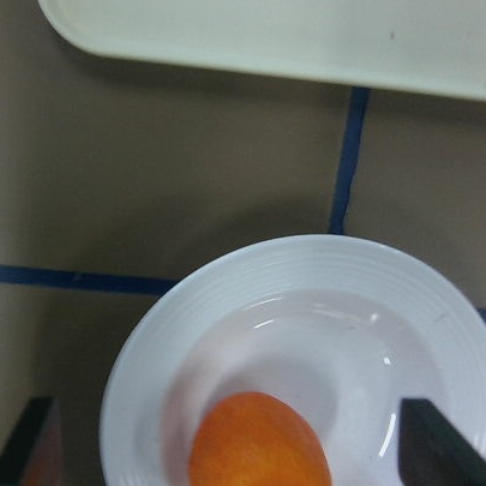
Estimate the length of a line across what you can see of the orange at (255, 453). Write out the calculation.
Physical span ≈ 7.4 cm
Edges: (191, 453), (323, 453)
Span in the image = 323 - 191 = 132 px
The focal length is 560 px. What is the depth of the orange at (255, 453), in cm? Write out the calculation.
Depth = focal length × physical span / span in the image = 560 × 7.4 / 132 = 31.4 cm
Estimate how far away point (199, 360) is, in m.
0.322
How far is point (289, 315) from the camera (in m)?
0.328
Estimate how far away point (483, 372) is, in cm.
33.2
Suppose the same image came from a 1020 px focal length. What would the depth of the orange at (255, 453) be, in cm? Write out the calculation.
Depth = focal length × physical span / span in the image = 1020 × 7.4 / 132 = 57.2 cm
